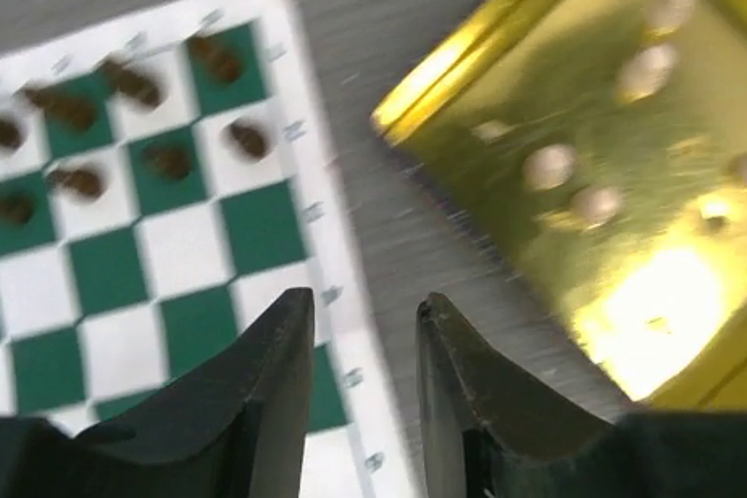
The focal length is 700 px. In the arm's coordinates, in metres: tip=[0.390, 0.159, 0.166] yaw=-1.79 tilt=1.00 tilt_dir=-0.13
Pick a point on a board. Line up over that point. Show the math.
Board: at (42, 315)
Spot straight below the gripper: (411, 306)
Gap right in the picture ≈ -0.167 m
Gap up in the picture ≈ -0.004 m
Picture right, in the arm's axes = (cos(yaw), sin(yaw)) = (cos(-1.79), sin(-1.79)) = (-0.217, -0.976)
Picture up, in the arm's axes = (-sin(yaw), cos(yaw)) = (0.976, -0.217)
Move = gap right × picture right + gap up × picture up = -0.167 × (-0.217, -0.976) + (-0.004) × (0.976, -0.217) = (0.032, 0.164) m
Goal = tip + move = (0.390, 0.159) + (0.032, 0.164) = (0.422, 0.323) m
Length of the move = √(0.032² + 0.164²) = 0.167 m
Already lined up (within 0.02 m)? 0.167 ≥ 0.02, so no
